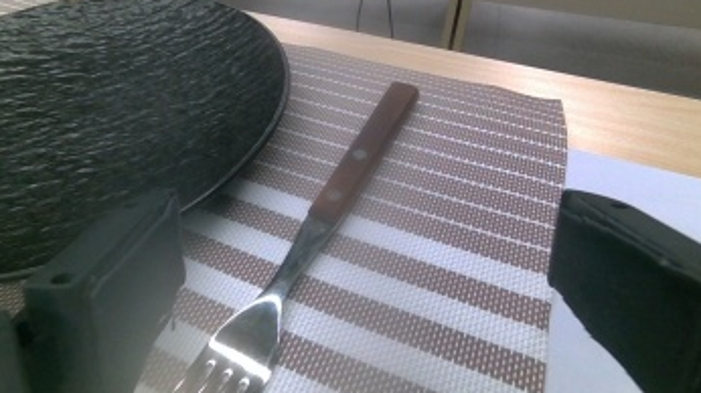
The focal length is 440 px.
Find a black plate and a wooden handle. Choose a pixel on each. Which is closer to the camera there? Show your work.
Black plate: pixel (106, 96), depth ≈ 22.4 cm
Wooden handle: pixel (337, 197), depth ≈ 17.8 cm
Comparison: 17.8 < 22.4
Answer: wooden handle
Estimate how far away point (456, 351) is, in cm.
14.2
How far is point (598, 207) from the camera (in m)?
0.089
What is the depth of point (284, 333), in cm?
14.7
